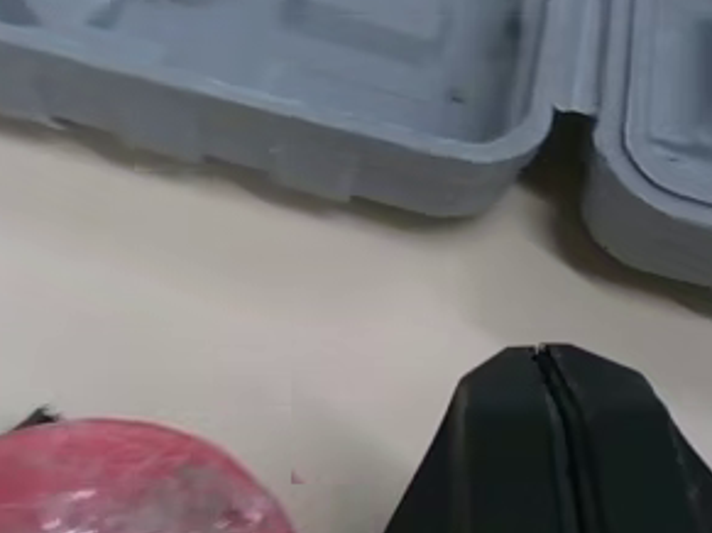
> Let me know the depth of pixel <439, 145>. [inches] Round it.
6 in
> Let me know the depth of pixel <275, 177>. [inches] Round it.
6 in
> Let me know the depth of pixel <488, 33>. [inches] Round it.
7 in
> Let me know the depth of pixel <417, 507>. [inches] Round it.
3 in
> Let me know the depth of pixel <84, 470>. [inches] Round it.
4 in
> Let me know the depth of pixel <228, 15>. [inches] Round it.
7 in
